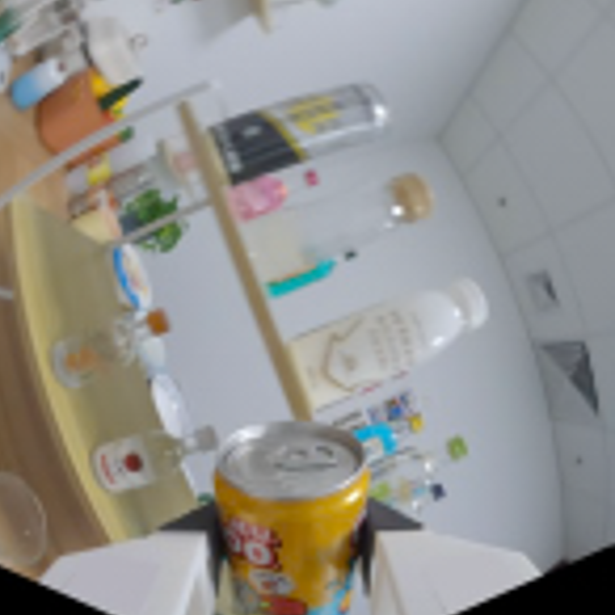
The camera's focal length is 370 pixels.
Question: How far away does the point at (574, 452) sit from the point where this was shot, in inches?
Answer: 72.1 inches

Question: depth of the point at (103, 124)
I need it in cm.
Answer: 59.6 centimeters

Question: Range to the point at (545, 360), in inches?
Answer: 79.1 inches

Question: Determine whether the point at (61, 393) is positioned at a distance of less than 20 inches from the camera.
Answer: yes

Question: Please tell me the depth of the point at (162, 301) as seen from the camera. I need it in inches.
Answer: 79.5 inches

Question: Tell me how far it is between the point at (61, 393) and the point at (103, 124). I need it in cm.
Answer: 62.3 centimeters

